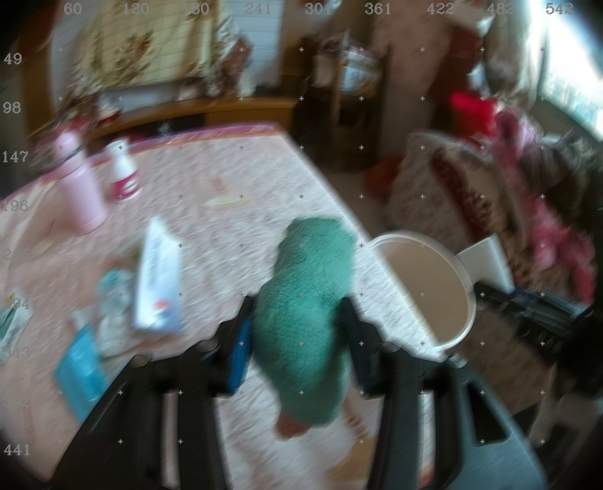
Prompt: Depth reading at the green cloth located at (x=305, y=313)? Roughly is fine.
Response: about 97 mm

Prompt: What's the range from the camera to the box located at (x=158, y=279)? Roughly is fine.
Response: about 193 mm

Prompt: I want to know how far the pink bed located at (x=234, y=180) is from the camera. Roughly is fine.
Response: about 397 mm

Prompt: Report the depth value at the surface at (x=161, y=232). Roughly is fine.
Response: about 222 mm

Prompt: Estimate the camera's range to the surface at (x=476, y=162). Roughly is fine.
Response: about 559 mm

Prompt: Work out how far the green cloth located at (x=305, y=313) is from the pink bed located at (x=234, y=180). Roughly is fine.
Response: about 355 mm

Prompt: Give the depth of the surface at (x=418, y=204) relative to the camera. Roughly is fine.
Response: about 815 mm

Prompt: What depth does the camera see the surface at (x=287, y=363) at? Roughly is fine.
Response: about 83 mm

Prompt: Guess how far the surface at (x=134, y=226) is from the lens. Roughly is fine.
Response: about 290 mm

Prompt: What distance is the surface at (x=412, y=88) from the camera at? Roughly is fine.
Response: about 1158 mm

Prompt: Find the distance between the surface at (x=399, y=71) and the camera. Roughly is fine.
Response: about 1111 mm

